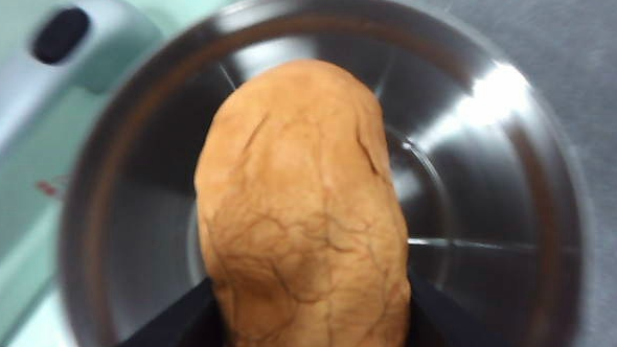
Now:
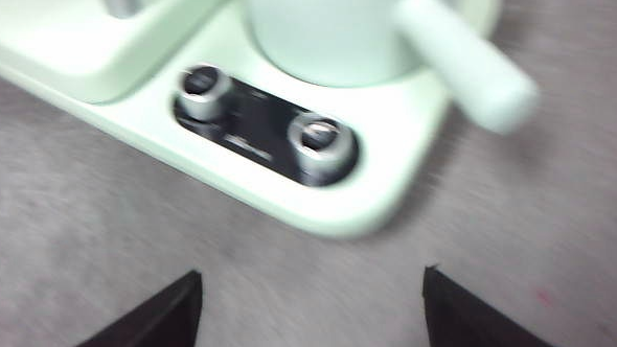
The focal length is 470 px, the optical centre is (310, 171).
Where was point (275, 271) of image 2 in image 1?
out of view
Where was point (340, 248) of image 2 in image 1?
out of view
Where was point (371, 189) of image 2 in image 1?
out of view
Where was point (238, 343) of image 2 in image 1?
out of view
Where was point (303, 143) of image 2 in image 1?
out of view
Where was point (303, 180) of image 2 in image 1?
out of view
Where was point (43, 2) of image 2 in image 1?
out of view
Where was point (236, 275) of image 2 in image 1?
out of view
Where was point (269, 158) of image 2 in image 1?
out of view
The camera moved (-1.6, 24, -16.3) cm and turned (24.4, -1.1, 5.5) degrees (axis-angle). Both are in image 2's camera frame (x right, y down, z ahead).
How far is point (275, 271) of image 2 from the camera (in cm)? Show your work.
Same point in image 1: out of view, so can't triangulate
Depth: about 30.8 cm
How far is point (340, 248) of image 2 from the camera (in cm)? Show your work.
Same point in image 1: out of view, so can't triangulate
Depth: about 31.5 cm
